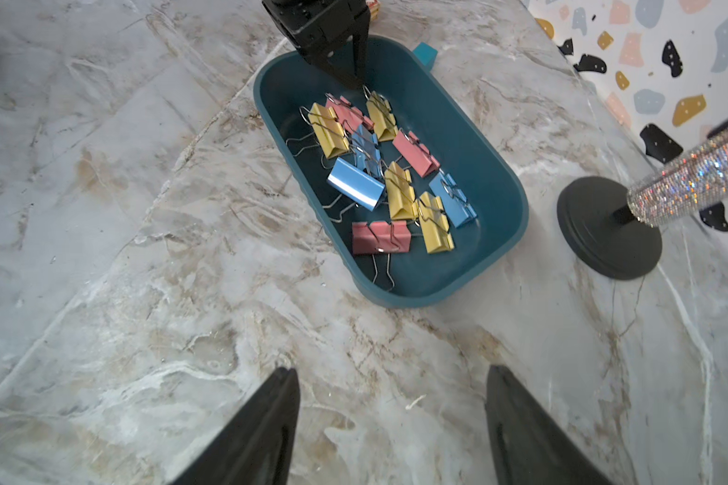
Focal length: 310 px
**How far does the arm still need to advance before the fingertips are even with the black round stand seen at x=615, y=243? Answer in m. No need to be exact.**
0.21 metres

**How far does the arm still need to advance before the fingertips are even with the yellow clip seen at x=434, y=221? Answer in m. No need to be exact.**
0.19 metres

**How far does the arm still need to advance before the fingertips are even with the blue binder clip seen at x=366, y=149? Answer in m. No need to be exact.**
0.25 metres

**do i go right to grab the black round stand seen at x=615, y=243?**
yes

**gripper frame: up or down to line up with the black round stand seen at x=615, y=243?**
down

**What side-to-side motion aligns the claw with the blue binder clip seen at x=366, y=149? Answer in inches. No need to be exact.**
1 inch left

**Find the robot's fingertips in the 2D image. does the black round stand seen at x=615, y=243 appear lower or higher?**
higher

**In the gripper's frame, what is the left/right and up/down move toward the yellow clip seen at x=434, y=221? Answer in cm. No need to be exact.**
4 centimetres right, then 5 centimetres down

